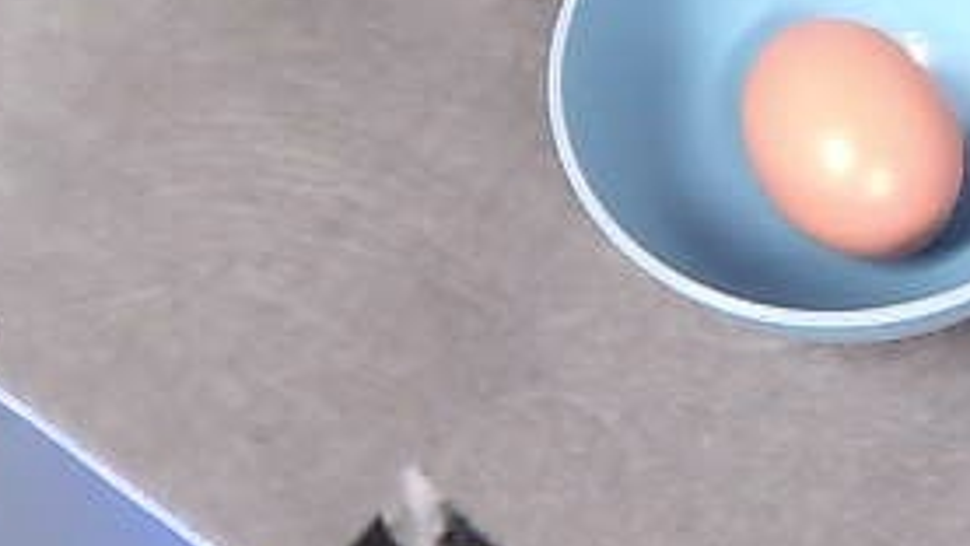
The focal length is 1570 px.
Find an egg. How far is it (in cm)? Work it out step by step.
Position in the image: (845, 134)
Opposite edges: (763, 50), (941, 228)
Size in the image = √((941 - 763)² + (228 - 50)²) = 252 px
Physical size ≈ 5.4 cm
Distance from the camera = focal length · physical size / size in the image = 1570 · 5.4 / 252 = 33.6 cm
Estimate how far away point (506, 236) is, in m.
0.390
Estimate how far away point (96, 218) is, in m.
0.431
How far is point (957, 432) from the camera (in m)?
0.337
